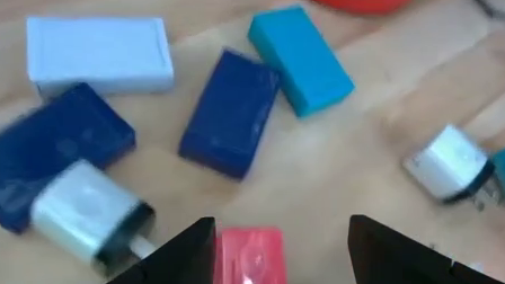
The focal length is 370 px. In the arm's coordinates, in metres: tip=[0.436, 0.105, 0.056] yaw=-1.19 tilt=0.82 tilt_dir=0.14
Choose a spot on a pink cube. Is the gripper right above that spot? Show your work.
Pink cube: at (249, 277)
Where the gripper would land: (262, 260)
Error right in the picture ≈ -0.005 m
Error up in the picture ≈ -0.007 m
Picture right, in the arm's axes = (cos(yaw), sin(yaw)) = (cos(-1.19), sin(-1.19)) = (0.372, -0.928)
Picture up, in the arm's axes = (-sin(yaw), cos(yaw)) = (0.928, 0.372)
Move = error right × picture right + error up × picture up = -0.005 × (0.372, -0.928) + (-0.007) × (0.928, 0.372) = (-0.008, 0.002) m
Goal = tip + move = (0.436, 0.105) + (-0.008, 0.002) = (0.428, 0.107) m
Length of the move = √((-0.008)² + 0.002²) = 0.008 m
Lined up (within 0.02 m)? 0.008 < 0.02, so yes
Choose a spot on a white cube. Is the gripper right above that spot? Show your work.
White cube: at (90, 218)
Where the gripper would land: (262, 260)
Error right in the picture ≈ -0.063 m
Error up in the picture ≈ 0.011 m
Picture right, in the arm's axes = (cos(yaw), sin(yaw)) = (cos(-1.19), sin(-1.19)) = (0.372, -0.928)
Picture up, in the arm's axes = (-sin(yaw), cos(yaw)) = (0.928, 0.372)
Move = error right × picture right + error up × picture up = -0.063 × (0.372, -0.928) + 0.011 × (0.928, 0.372) = (-0.013, 0.063) m
Goal = tip + move = (0.436, 0.105) + (-0.013, 0.063) = (0.423, 0.168) m
Length of the move = √((-0.013)² + 0.063²) = 0.064 m
Lined up (within 0.02 m)? 0.064 ≥ 0.02, so no
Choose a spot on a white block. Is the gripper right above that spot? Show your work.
White block: at (100, 52)
Where the gripper would land: (262, 260)
Error right in the picture ≈ -0.075 m
Error up in the picture ≈ 0.093 m
Picture right, in the arm's axes = (cos(yaw), sin(yaw)) = (cos(-1.19), sin(-1.19)) = (0.372, -0.928)
Picture up, in the arm's axes = (-sin(yaw), cos(yaw)) = (0.928, 0.372)
Move = error right × picture right + error up × picture up = -0.075 × (0.372, -0.928) + 0.093 × (0.928, 0.372) = (0.058, 0.104) m
Goal = tip + move = (0.436, 0.105) + (0.058, 0.104) = (0.494, 0.209) m
Length of the move = √(0.058² + 0.104²) = 0.119 m
Lined up (within 0.02 m)? 0.119 ≥ 0.02, so no
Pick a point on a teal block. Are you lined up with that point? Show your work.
Teal block: at (300, 43)
Where the gripper would land: (262, 260)
Error right in the picture ≈ 0.024 m
Error up in the picture ≈ 0.123 m
Picture right, in the arm's axes = (cos(yaw), sin(yaw)) = (cos(-1.19), sin(-1.19)) = (0.372, -0.928)
Picture up, in the arm's axes = (-sin(yaw), cos(yaw)) = (0.928, 0.372)
Move = error right × picture right + error up × picture up = 0.024 × (0.372, -0.928) + 0.123 × (0.928, 0.372) = (0.123, 0.023) m
Goal = tip + move = (0.436, 0.105) + (0.123, 0.023) = (0.559, 0.128) m
Length of the move = √(0.123² + 0.023²) = 0.125 m
Lined up (within 0.02 m)? 0.125 ≥ 0.02, so no
